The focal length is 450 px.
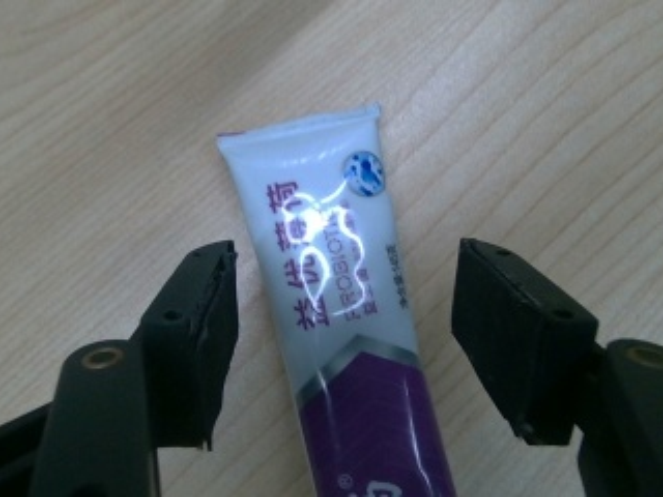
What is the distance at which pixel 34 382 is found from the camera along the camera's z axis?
129mm

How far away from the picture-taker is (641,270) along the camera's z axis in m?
0.129

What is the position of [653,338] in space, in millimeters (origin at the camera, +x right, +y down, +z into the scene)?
(88, 25, 128)

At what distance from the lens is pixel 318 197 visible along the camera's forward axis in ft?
0.385

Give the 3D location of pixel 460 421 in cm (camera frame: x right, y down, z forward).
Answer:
(3.5, 4.8, 12.7)

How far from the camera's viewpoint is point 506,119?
133mm

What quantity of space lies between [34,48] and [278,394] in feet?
0.434

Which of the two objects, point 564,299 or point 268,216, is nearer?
point 564,299

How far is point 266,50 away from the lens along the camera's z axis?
135 mm

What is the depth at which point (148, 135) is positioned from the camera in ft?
0.438

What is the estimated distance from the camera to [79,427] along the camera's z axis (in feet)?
0.170

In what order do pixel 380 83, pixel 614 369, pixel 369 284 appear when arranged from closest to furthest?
pixel 614 369 → pixel 369 284 → pixel 380 83

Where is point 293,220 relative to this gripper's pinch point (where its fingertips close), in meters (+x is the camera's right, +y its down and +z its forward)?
(-0.012, -0.015, 0.002)

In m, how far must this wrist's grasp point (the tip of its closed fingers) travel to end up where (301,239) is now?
0.014

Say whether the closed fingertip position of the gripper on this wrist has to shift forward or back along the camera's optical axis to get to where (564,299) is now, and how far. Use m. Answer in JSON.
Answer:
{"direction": "back", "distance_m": 0.038}

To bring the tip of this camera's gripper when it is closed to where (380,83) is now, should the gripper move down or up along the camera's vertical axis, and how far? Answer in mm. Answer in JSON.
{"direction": "up", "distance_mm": 56}

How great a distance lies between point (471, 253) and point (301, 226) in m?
0.043

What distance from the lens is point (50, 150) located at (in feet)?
0.438

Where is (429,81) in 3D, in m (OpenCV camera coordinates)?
(0.029, -0.049, 0.134)

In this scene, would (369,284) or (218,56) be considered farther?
(218,56)

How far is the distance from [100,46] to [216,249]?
8.6 cm

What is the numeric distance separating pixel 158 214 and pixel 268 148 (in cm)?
4.0

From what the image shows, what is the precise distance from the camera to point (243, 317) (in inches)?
5.10

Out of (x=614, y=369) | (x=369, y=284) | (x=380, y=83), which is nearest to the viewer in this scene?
(x=614, y=369)

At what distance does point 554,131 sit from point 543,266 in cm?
3.9

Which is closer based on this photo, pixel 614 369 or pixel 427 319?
pixel 614 369

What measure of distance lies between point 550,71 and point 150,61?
11.9 cm
